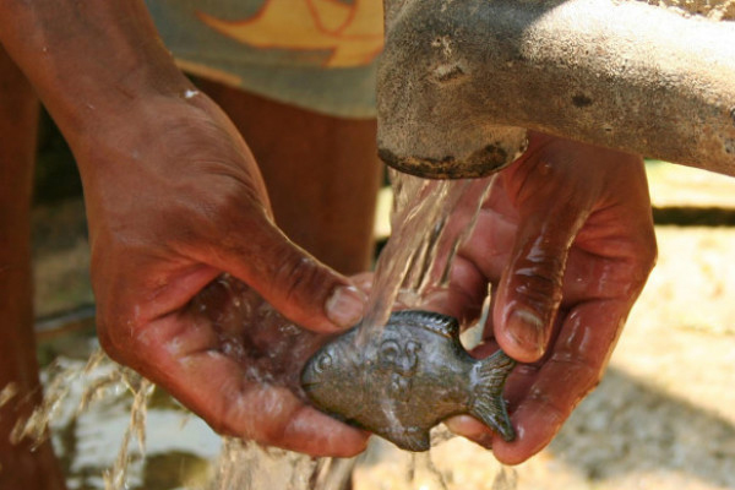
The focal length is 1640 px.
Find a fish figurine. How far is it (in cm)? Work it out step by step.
Location: (409, 379)
Endpoints: (301, 374), (502, 386)
Size in the image = sqrt((502 - 301)**2 + (386 - 374)**2) = 201 px
Physical size ~ 7.2 cm
Distance = focal length * physical size / size in the image = 1640 * 7.2 / 201 = 58.7 cm
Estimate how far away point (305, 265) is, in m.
0.563
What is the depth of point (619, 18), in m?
0.419
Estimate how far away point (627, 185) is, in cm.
58.3
